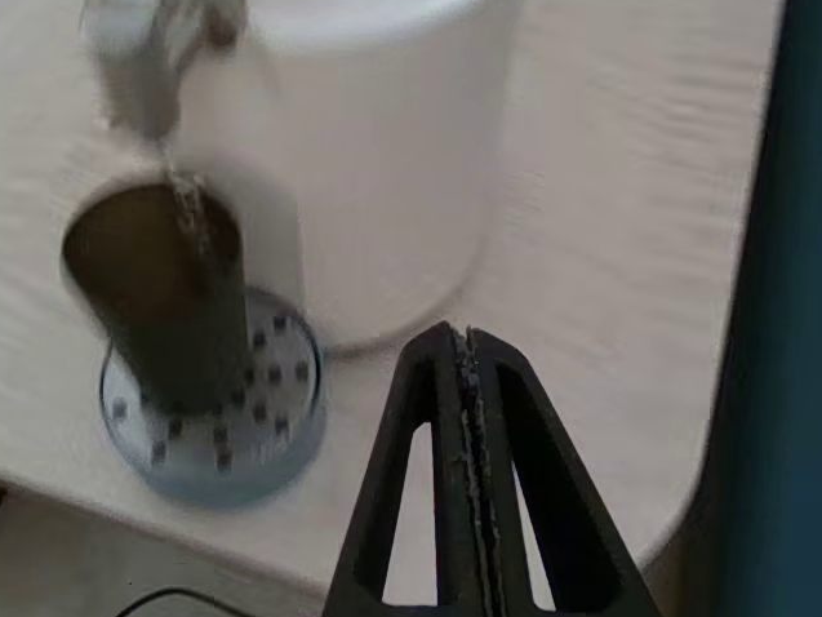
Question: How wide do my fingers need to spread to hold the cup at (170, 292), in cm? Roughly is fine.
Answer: about 7 cm

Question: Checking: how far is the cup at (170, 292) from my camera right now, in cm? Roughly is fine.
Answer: about 38 cm

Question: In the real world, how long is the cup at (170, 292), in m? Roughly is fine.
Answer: about 0.11 m

